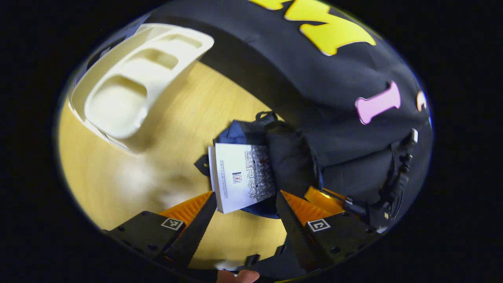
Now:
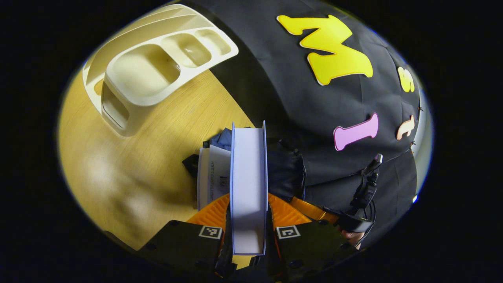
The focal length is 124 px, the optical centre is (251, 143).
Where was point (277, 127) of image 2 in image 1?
[291, 107]
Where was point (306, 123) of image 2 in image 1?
[323, 98]
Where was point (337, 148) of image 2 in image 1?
[363, 122]
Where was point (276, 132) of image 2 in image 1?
[292, 112]
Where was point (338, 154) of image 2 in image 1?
[364, 127]
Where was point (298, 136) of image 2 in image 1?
[318, 113]
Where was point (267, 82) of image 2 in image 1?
[267, 62]
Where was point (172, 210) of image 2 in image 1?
hidden
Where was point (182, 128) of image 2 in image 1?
[192, 129]
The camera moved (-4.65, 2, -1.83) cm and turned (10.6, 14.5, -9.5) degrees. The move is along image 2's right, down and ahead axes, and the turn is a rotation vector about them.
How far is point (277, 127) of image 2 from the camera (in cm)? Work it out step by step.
In image 1: (291, 107)
Lens distortion: too large to triangulate
Depth by eye ~ 52.5 cm
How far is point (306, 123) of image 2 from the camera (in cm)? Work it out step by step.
In image 1: (323, 98)
Lens distortion: too large to triangulate
Depth by eye ~ 47.0 cm
